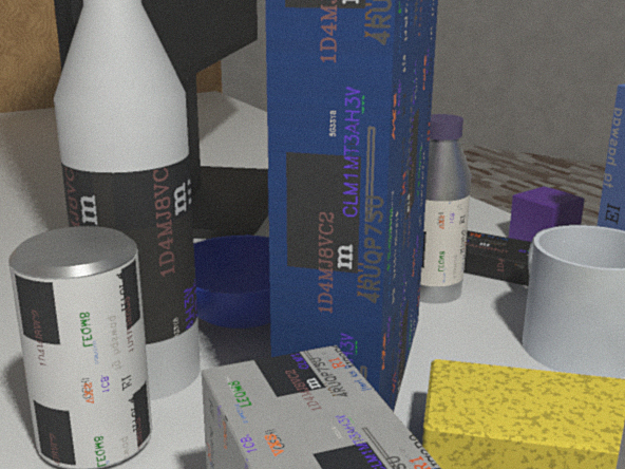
Distance of pixel (420, 432) relative to the sponge located at (527, 432)?
A. 8 centimetres
B. 15 centimetres
C. 4 centimetres
D. 27 centimetres
A. 8 centimetres
quick q: the block located at (543, 211) under 35 centimetres from the cam?
A. Yes
B. No
B. No
What's the as-the-crow-flies distance from the block located at (543, 211) to the bottle located at (444, 212)?
A. 16 centimetres
B. 44 centimetres
C. 26 centimetres
D. 10 centimetres
A. 16 centimetres
Give me the direct distance from pixel (154, 23) to pixel (248, 370).
A. 148 centimetres
B. 79 centimetres
C. 42 centimetres
D. 22 centimetres
C. 42 centimetres
